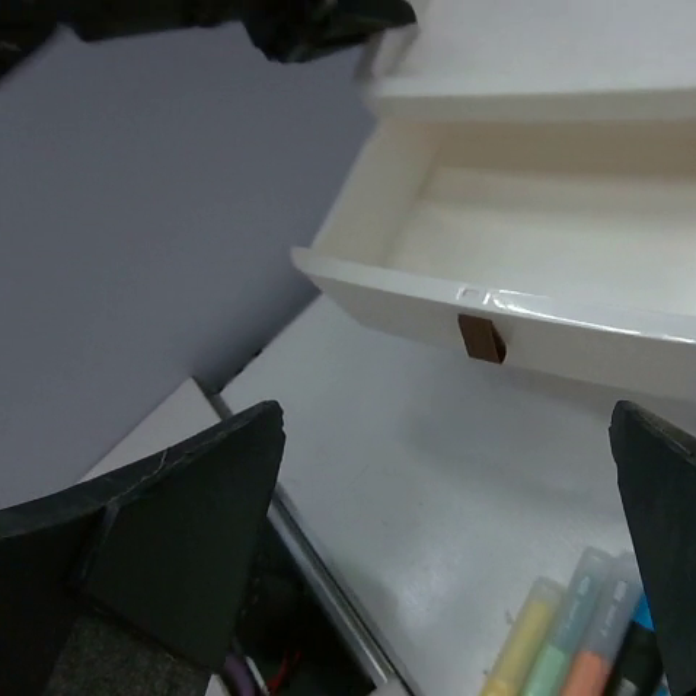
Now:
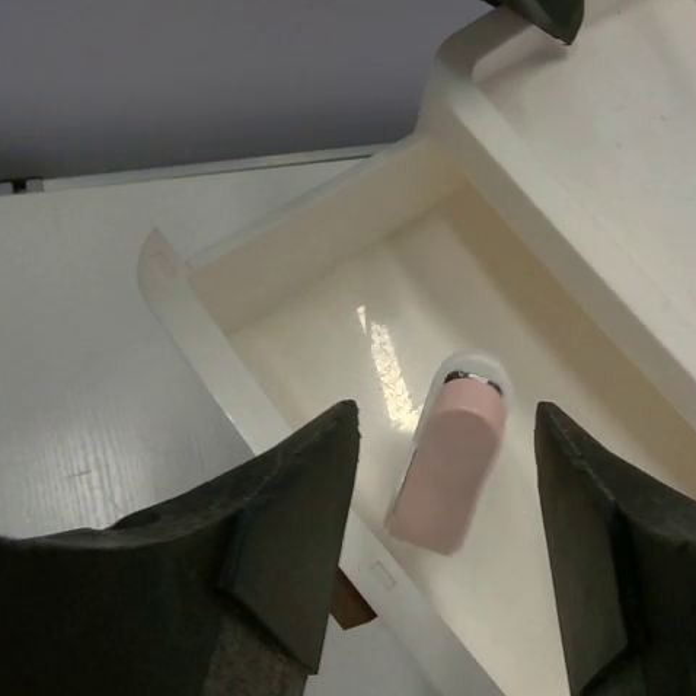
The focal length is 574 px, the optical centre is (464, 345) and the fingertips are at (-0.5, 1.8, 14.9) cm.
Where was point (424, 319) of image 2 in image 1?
[477, 220]
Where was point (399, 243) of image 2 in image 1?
[427, 193]
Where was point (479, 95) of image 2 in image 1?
[386, 78]
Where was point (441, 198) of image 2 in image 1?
[434, 154]
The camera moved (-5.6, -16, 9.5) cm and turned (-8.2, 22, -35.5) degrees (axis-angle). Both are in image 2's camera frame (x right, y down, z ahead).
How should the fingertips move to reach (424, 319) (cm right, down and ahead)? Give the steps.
Match in image 1: (477, 220)
Lens distortion: small
Corrected for the turn = (477, 220) rotated by (8.2, -22, 35.5) degrees = (364, 92)
Shift in y = 92 - 319 = -227 px
Pixels from centre = 92 - 345 = -253 px
Depth = (focal length · move down - pixels from centre · move ahead) / shift = (574 · (-16) - (-253) · 9.5) / (-227) = (-9184 - (-2403.5)) / (-227) = -6780.5 / (-227) = 29.9 cm
Right of the camera = (x - centre x) · depth / focal length = (424 - 464) · 29.9 / 574 = -2.1 cm
Down from the camera = (y - centre y) · depth / focal length = (319 - 345) · 29.9 / 574 = -1.4 cm
Offset = (right, down, depth) - fingertips = (-2.1, -1.4, 29.9) - (-0.5, 1.8, 14.9) = (-1.6, -3.2, 15.0) cm
Between the fingers? no
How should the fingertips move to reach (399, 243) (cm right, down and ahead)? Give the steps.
Match in image 1: (427, 193)
Lens distortion: small
Corrected for the turn = (427, 193) rotated by (8.2, -22, 35.5) degrees = (336, 28)
Shift in y = 28 - 243 = -215 px
Pixels from centre = 28 - 345 = -317 px
Depth = (focal length · move down - pixels from centre · move ahead) / shift = (574 · (-16) - (-317) · 9.5) / (-215) = (-9184 - (-3011.5)) / (-215) = -6172.5 / (-215) = 28.7 cm
Right of the camera = (x - centre x) · depth / focal length = (399 - 464) · 28.7 / 574 = -3.2 cm
Down from the camera = (y - centre y) · depth / focal length = (243 - 345) · 28.7 / 574 = -5.1 cm
Offset = (right, down, depth) - fingertips = (-3.2, -5.1, 28.7) - (-0.5, 1.8, 14.9) = (-2.7, -6.9, 13.8) cm
Between the fingers? no
